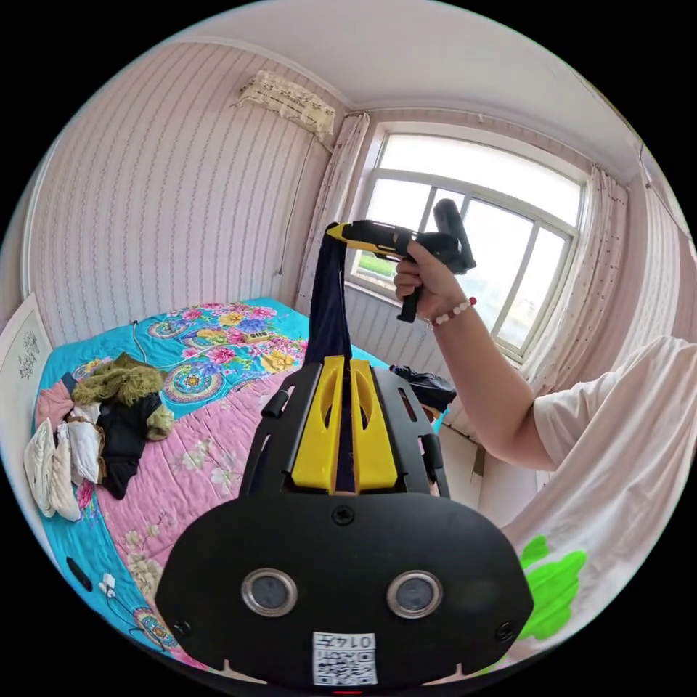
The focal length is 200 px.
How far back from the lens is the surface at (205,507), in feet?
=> 1.5
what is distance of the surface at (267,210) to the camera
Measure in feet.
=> 5.4
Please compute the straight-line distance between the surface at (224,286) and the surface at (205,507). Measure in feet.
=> 6.4
